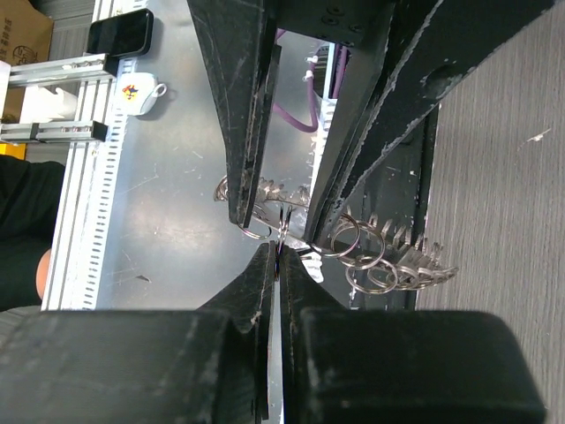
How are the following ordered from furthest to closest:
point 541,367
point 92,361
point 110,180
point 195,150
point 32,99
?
1. point 32,99
2. point 110,180
3. point 195,150
4. point 541,367
5. point 92,361

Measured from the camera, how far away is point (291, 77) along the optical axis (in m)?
0.47

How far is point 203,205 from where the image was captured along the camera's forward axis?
495 mm

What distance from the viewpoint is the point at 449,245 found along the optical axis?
0.38 m

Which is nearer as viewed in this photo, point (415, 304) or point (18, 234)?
point (415, 304)

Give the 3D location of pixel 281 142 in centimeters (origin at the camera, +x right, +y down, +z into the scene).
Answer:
(-0.4, -9.2, 46.2)

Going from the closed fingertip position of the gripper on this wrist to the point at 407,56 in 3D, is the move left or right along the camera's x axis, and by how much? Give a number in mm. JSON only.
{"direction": "right", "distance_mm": 31}

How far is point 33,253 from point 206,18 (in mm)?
847

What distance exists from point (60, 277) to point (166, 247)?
0.766ft

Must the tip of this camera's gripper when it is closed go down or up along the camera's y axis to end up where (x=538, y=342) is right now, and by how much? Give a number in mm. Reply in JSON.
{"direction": "down", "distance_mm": 111}

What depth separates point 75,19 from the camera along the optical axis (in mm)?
1815

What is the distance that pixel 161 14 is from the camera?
0.56m

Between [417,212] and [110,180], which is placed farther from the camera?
[110,180]

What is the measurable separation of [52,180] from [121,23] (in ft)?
1.50

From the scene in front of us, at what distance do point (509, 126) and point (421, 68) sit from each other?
36.1cm

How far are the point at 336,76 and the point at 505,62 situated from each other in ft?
0.62

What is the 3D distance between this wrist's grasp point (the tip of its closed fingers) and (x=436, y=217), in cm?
29.2

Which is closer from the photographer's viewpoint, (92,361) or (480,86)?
(92,361)

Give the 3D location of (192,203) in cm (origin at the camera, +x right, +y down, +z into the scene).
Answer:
(-13.2, -1.2, 50.2)

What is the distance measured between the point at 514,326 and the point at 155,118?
54.6 centimetres

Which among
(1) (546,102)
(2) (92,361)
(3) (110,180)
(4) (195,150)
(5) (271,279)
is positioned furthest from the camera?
(3) (110,180)

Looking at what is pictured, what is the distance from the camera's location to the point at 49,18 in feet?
6.08

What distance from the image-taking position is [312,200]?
0.13m

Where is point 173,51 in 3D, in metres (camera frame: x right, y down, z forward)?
(-0.175, -0.254, 0.546)

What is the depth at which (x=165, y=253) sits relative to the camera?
20.13 inches

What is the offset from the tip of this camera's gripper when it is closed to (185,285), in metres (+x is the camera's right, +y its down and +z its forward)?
(-0.137, 0.088, 0.343)

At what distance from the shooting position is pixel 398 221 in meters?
0.40
